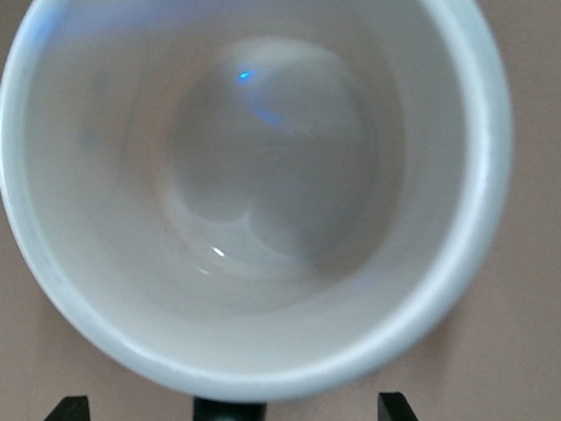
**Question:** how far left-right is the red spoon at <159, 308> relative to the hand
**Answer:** not in frame

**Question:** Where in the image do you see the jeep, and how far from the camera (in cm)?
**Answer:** not in frame

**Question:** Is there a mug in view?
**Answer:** yes

